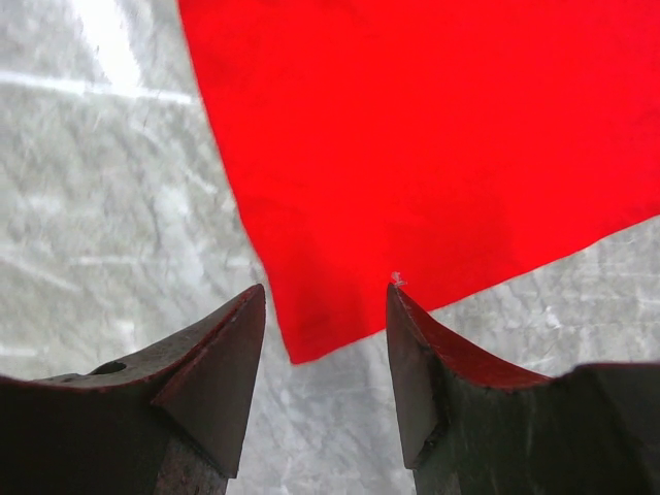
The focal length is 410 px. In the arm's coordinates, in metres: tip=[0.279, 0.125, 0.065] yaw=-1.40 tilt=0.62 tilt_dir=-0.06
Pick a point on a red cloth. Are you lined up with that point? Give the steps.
Red cloth: at (452, 144)
Going straight down, the gripper lands at: (310, 253)
Error right in the image: about 0.070 m
Error up in the image: about 0.052 m
Image right, in the arm's axes = (cos(yaw), sin(yaw)) = (cos(-1.40), sin(-1.40)) = (0.170, -0.985)
Image up, in the arm's axes = (-sin(yaw), cos(yaw)) = (0.985, 0.170)
Move = error right * image right + error up * image up = 0.070 * (0.170, -0.985) + 0.052 * (0.985, 0.170) = (0.063, -0.060) m
Target = tip + move = (0.279, 0.125) + (0.063, -0.060) = (0.342, 0.065) m
Length of the move = sqrt(0.063^2 + (-0.060)^2) = 0.087 m
Lined up (within 0.02 m)? 0.087 >= 0.02, so no
